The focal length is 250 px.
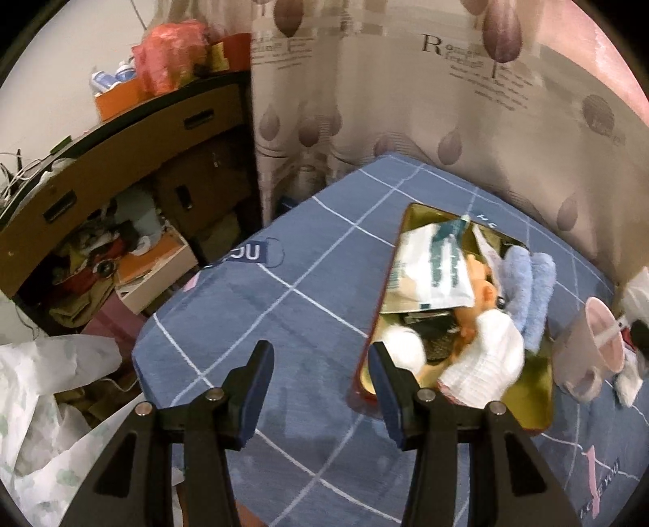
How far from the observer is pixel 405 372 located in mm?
89

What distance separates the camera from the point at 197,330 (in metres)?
0.215

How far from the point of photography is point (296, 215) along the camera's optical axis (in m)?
0.312

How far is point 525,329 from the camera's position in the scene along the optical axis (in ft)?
0.543

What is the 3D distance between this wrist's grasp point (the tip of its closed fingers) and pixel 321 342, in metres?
0.087

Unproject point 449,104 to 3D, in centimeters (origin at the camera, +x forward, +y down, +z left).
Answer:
(33.5, -32.8, -24.2)

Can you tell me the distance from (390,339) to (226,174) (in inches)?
28.88

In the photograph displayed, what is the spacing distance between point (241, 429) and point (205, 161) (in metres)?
0.743

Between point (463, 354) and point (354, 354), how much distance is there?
9.3 cm

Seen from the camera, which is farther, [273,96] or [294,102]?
[294,102]

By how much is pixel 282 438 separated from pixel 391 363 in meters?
0.120

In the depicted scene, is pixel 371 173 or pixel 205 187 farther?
pixel 205 187

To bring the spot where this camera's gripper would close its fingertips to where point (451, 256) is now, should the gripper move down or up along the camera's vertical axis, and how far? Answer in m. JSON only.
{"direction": "up", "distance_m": 0.054}

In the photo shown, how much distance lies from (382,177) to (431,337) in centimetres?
29.7

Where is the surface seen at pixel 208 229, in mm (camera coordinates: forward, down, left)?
(826, -180, 406)

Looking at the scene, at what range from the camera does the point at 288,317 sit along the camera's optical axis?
0.230 m

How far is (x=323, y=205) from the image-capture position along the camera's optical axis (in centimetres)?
32.9

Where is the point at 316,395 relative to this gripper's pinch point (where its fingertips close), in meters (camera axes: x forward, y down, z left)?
(0.053, 0.057, 0.002)

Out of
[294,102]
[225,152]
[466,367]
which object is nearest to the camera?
[466,367]

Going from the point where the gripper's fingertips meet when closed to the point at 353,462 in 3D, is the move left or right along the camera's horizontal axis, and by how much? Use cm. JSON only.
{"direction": "right", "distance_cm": 2.5}

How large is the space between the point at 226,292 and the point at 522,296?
29.6cm

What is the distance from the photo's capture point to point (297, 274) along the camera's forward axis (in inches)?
10.38

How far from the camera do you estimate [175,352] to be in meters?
0.198

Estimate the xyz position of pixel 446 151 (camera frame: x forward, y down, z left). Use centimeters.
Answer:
(40.8, -25.8, -25.5)

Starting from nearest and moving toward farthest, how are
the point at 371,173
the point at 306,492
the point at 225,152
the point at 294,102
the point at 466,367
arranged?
the point at 306,492, the point at 466,367, the point at 371,173, the point at 294,102, the point at 225,152

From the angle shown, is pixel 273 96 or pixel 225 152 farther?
pixel 225 152

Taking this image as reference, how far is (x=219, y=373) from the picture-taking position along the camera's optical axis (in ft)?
0.627
